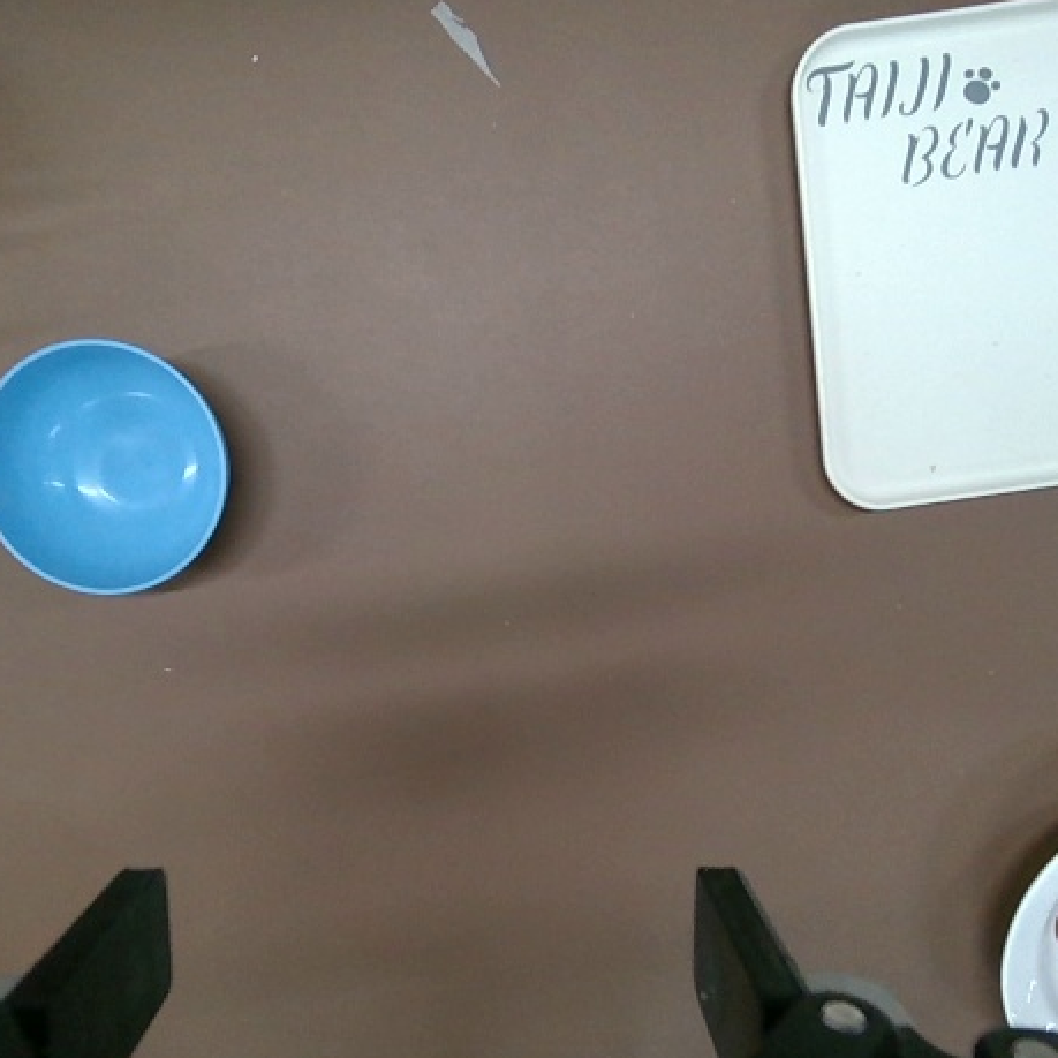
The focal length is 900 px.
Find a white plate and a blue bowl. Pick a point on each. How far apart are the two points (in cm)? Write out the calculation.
White plate: pixel (1045, 999), depth ≈ 55.3 cm
Blue bowl: pixel (97, 446), depth ≈ 50.7 cm
Gap across the image ≈ 66.4 cm
Depth gap = 55.3 − 50.7 = 4.6 cm
Distance = √(gap across the image² + depth gap²) = √(66.4² + 4.6²) = 66.6 cm
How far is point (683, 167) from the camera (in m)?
0.495
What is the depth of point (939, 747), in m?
0.545
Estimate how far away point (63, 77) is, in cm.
48.7
